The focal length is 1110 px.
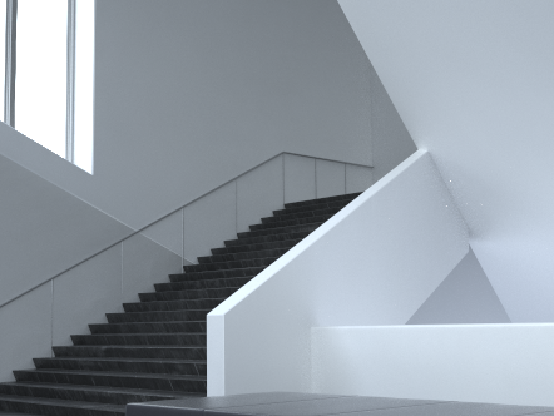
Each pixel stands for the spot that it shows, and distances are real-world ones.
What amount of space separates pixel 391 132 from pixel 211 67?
5481 millimetres

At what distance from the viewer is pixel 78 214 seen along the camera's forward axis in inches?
758

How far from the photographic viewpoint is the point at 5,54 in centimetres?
1901

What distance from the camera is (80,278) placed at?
1919 cm

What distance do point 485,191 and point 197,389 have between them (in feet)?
18.8

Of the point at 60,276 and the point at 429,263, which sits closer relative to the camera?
the point at 429,263

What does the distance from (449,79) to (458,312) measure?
32.4 feet

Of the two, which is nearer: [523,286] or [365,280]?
[365,280]

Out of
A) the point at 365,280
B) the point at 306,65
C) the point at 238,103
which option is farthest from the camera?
the point at 306,65

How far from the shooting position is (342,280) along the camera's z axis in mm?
14312

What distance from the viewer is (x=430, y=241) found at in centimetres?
1689

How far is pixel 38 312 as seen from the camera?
18.5 metres

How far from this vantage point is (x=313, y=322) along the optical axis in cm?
1359

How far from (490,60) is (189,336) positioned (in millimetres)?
5722

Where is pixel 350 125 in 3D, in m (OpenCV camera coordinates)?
(1.70, -1.90, 25.67)

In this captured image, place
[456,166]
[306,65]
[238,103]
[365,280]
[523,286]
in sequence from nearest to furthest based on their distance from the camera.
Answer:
[365,280] < [456,166] < [523,286] < [238,103] < [306,65]

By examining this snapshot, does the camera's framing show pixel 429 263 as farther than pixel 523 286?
No

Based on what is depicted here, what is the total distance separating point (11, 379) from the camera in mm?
18014

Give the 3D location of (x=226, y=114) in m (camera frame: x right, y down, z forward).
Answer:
(-0.99, -1.86, 22.32)

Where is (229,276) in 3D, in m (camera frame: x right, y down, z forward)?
(-0.78, 1.15, 19.17)

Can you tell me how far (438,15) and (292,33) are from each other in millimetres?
10729

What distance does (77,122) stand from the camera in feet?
65.3

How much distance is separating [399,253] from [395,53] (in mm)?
2869
